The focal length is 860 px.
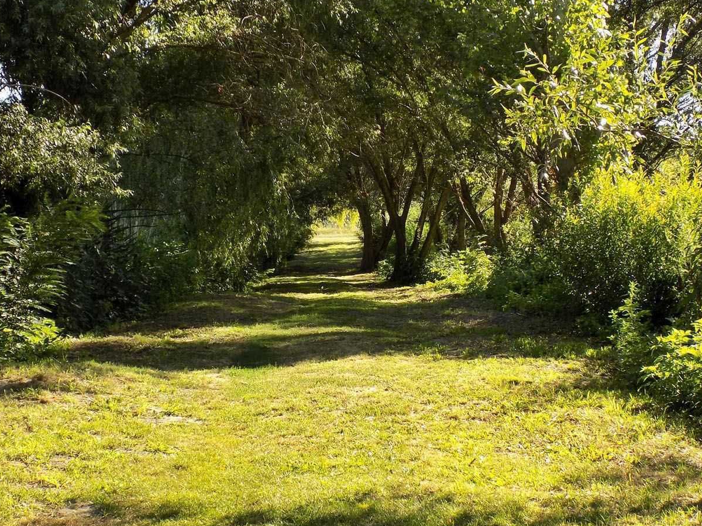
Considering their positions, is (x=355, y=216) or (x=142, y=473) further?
(x=355, y=216)

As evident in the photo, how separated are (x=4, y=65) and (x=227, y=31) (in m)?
6.00

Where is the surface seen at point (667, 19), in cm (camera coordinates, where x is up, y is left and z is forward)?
(631, -818, 2251)

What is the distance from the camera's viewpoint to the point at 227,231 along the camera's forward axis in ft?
60.5

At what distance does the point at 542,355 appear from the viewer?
10.8m

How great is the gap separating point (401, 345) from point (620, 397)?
472 centimetres

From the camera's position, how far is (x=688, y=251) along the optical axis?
9919 mm

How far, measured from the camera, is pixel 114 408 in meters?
8.42

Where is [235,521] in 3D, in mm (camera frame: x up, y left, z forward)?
(-1683, 752, 5531)

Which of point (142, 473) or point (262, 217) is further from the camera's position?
point (262, 217)

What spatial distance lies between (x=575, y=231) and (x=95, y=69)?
7953 millimetres

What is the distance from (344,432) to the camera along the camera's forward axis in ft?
25.2

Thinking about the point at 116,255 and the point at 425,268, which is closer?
the point at 116,255

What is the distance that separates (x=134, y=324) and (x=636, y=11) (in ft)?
51.1

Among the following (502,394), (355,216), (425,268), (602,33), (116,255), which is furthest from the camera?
(355,216)

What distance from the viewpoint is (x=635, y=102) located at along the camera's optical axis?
5.65 metres

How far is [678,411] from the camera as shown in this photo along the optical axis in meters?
7.62

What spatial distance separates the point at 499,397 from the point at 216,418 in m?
2.84

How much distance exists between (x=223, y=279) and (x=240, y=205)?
5.09m

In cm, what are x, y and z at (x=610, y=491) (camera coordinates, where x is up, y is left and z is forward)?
(-155, -175, 585)

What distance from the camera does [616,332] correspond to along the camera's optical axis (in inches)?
414

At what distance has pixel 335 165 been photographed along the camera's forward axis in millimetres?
28452

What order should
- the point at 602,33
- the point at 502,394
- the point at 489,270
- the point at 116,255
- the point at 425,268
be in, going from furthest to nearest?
the point at 425,268
the point at 489,270
the point at 116,255
the point at 502,394
the point at 602,33
